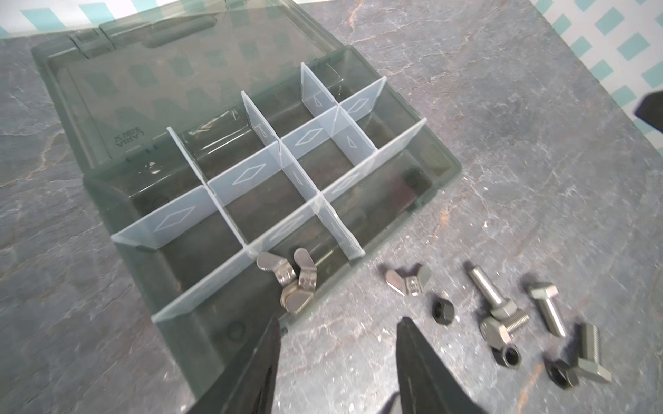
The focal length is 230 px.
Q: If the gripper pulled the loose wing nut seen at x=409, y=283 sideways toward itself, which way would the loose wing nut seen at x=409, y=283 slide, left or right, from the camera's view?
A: Left.
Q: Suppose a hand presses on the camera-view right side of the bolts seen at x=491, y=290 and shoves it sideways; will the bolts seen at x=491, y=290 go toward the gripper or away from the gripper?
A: Toward the gripper.
